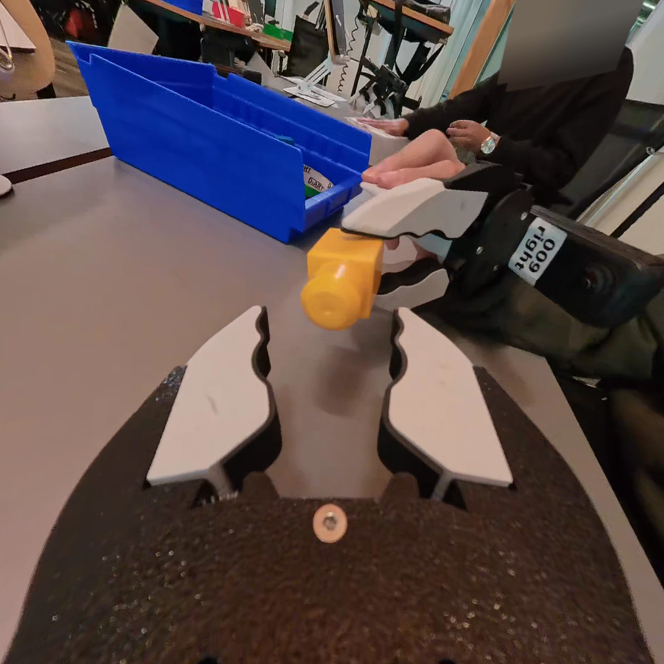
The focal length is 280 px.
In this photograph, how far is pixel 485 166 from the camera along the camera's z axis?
0.496 feet

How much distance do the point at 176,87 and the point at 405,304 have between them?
1.545 feet

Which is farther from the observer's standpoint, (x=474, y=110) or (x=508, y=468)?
(x=474, y=110)

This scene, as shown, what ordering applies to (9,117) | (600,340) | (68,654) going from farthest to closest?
(9,117) > (600,340) > (68,654)

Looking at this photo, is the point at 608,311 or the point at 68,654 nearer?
the point at 68,654

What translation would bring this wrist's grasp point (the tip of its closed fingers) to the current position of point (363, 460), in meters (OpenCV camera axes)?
(0.021, 0.093, 0.037)

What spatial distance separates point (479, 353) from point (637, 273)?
16.7 centimetres

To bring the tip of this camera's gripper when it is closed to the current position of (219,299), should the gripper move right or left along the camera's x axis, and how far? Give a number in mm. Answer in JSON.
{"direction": "left", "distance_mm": 97}

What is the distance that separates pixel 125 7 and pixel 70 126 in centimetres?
314.4

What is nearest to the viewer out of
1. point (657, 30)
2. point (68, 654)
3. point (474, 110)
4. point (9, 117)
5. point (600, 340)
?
point (68, 654)

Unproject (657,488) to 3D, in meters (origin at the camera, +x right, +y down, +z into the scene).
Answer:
(0.274, 0.131, 0.234)

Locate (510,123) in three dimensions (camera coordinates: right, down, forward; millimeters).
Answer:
(573, -669, 895)

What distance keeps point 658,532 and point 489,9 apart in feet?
13.773

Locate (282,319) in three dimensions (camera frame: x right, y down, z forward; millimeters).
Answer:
(-44, -11, 246)

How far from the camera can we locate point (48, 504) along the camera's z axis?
12.6 centimetres

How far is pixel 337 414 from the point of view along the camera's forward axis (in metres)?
0.197

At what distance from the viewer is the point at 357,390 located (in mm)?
216

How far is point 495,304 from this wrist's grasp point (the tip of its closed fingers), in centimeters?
23.6

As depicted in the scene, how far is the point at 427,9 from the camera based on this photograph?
1.971 meters

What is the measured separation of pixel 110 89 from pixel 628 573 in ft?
1.963

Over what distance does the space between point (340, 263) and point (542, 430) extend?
0.242 metres

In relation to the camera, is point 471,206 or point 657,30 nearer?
point 471,206

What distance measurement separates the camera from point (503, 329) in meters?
0.324

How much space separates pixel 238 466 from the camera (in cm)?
6.5

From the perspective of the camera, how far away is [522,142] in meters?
0.832

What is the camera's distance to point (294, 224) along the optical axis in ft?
1.003

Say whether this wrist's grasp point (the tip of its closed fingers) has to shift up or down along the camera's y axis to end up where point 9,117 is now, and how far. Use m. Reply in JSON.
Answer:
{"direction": "up", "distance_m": 0.262}
